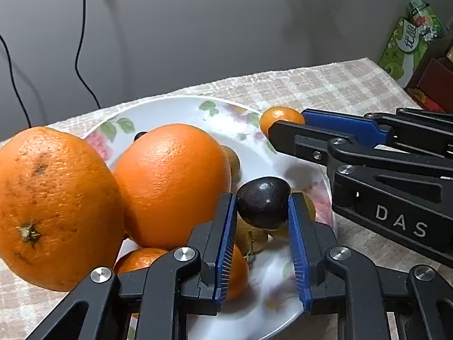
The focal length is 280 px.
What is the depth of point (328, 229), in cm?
9.6
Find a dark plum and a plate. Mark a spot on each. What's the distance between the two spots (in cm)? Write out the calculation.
Dark plum: at (262, 202), depth ≈ 11.6 cm
Plate: at (253, 321), depth ≈ 11.5 cm
Gap in the image plane ≈ 6.5 cm
Depth gap = 11.6 − 11.5 = 0.1 cm
Total distance = √(gap in the image plane² + depth gap²) = √(6.5² + 0.1²) = 6.5 cm
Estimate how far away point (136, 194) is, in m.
0.118
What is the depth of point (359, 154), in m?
0.107
